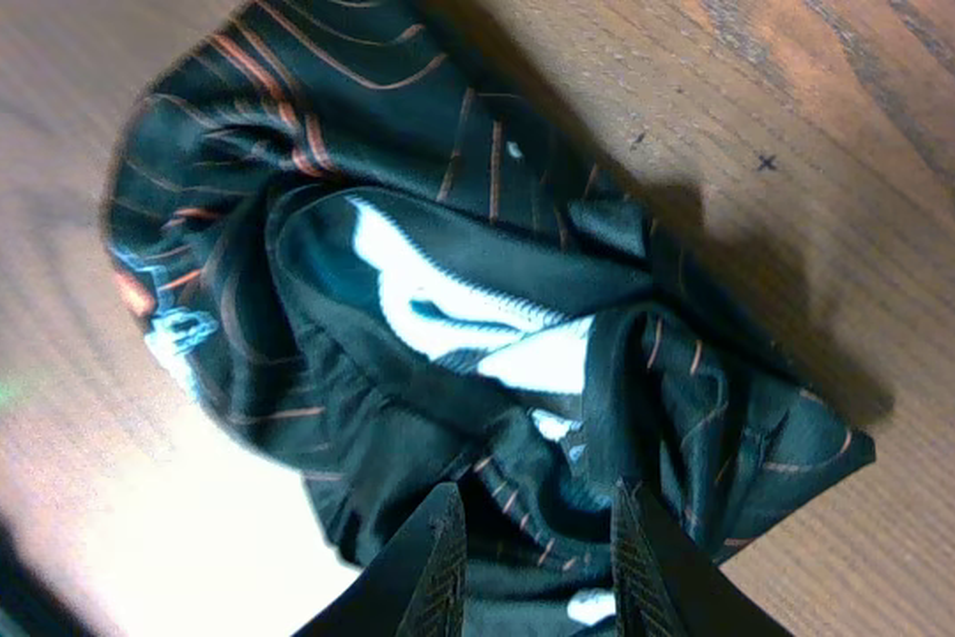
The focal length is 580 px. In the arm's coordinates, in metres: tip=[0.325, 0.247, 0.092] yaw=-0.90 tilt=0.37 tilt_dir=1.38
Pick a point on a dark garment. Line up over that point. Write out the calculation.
Dark garment: pixel (324, 115)
Spot straight below the gripper: (584, 425)
Gap right in the image ≈ -0.073 m
Gap up in the image ≈ 0.078 m
Image right, in the arm's axes = (cos(yaw), sin(yaw)) = (cos(-0.90), sin(-0.90)) = (0.622, -0.783)
Image up, in the arm's axes = (-sin(yaw), cos(yaw)) = (0.783, 0.622)
Move = gap right × image right + gap up × image up = -0.073 × (0.622, -0.783) + 0.078 × (0.783, 0.622) = (0.016, 0.106) m
New position = tip + move = (0.325, 0.247) + (0.016, 0.106) = (0.341, 0.353) m
Distance to move = √(0.016² + 0.106²) = 0.107 m
Lined up before the move (within 0.02 m)? 0.107 ≥ 0.02, so no
